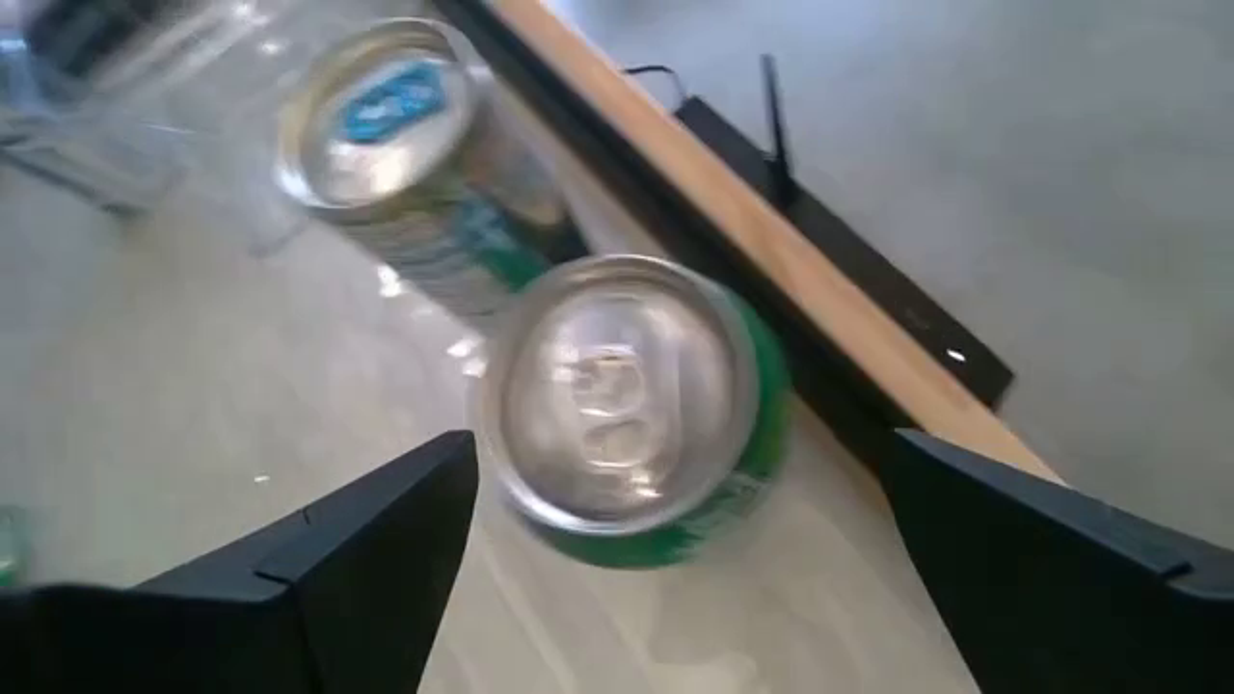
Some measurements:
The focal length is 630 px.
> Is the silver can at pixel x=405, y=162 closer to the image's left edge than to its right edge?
yes
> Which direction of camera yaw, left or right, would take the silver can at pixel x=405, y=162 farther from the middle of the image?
right
